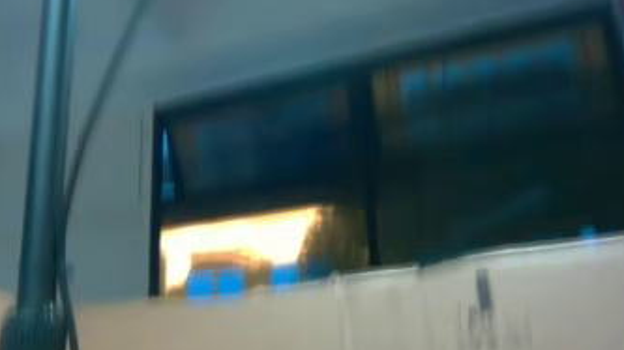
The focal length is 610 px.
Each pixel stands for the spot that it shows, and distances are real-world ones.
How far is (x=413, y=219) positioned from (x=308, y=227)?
1.705ft

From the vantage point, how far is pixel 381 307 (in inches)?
40.87

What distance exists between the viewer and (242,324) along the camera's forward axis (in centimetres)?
111.4

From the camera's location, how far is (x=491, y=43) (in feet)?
9.681

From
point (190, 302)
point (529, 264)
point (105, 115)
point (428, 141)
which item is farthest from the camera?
point (105, 115)

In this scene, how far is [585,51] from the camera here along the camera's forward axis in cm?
278.8

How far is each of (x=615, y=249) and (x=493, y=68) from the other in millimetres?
2099

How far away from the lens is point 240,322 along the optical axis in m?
1.117

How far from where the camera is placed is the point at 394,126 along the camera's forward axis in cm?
302.0

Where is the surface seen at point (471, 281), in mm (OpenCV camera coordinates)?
(254, 173, 1003)

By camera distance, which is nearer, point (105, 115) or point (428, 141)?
point (428, 141)

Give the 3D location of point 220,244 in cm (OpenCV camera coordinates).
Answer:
(-48.8, 36.7, 317.8)

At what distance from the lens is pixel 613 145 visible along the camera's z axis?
264.6cm

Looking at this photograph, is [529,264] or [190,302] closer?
[529,264]

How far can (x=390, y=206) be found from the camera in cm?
292.2

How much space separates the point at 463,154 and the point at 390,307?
194.0cm

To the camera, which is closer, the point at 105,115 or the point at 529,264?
the point at 529,264

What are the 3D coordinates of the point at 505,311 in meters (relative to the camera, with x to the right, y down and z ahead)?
(0.298, 0.213, 0.971)

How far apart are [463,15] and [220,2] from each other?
118.6cm

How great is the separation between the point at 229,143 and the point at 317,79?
0.587 m

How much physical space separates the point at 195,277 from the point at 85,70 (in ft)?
4.454

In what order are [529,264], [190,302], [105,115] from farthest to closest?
[105,115] → [190,302] → [529,264]

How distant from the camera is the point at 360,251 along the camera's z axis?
2.920 metres
